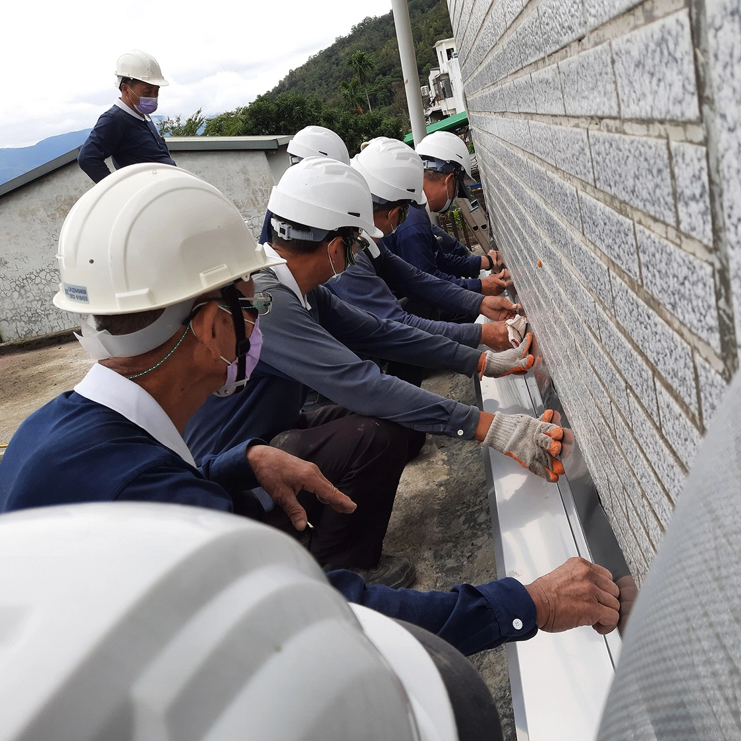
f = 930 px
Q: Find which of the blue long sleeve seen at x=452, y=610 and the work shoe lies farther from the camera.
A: the work shoe
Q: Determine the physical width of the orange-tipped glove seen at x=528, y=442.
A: about 0.4 ft
